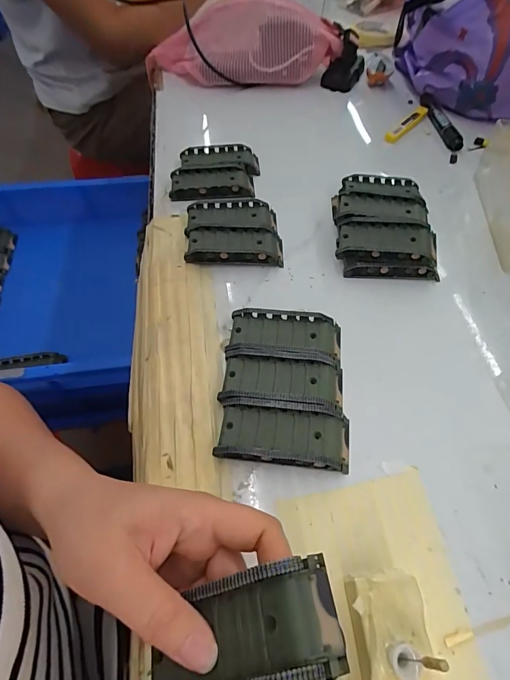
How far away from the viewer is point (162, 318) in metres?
0.361

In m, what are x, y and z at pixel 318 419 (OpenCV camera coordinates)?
(0.048, 0.060, 0.294)

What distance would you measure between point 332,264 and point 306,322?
0.277 feet

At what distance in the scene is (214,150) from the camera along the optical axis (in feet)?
1.666

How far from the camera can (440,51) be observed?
55.0cm

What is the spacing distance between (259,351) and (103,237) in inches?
19.61

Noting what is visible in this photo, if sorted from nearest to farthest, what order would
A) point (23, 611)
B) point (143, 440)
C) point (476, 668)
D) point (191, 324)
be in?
1. point (23, 611)
2. point (476, 668)
3. point (143, 440)
4. point (191, 324)

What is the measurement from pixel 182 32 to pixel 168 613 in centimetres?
72.2

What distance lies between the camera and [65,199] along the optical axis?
2.175ft

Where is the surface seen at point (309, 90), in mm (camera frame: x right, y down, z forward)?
(90, -410, 633)

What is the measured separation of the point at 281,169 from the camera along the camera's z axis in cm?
79.7

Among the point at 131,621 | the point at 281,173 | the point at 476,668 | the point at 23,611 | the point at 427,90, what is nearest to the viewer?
the point at 131,621

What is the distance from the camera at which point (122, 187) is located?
0.644m

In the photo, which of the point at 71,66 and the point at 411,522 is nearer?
the point at 411,522

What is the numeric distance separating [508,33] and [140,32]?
1.932ft

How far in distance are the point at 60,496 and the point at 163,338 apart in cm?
15.7

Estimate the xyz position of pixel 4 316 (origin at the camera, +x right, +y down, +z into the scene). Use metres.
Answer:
(-0.481, -0.046, 0.790)

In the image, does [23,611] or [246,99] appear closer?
[23,611]

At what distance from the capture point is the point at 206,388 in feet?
1.060

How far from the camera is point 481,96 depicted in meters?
0.532

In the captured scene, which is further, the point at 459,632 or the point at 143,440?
the point at 143,440

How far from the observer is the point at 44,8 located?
654mm

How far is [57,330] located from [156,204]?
0.455m
